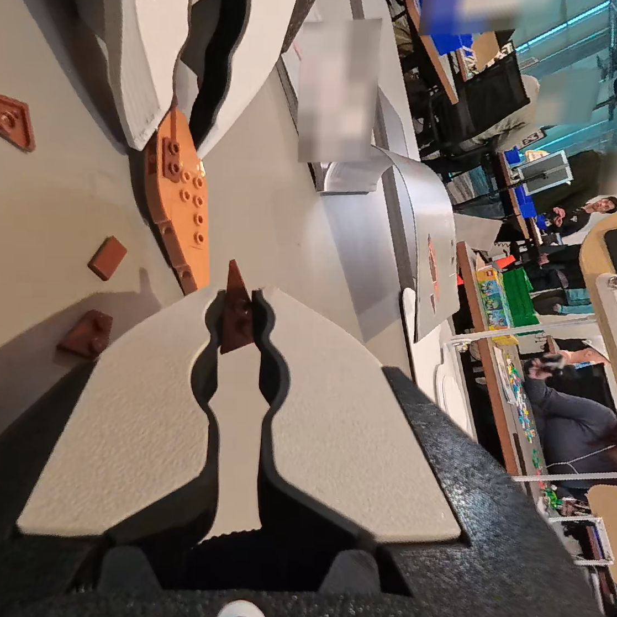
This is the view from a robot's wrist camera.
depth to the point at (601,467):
206.3 cm.
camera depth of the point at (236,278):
14.3 cm.
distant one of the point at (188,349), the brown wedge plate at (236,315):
The brown wedge plate at (236,315).
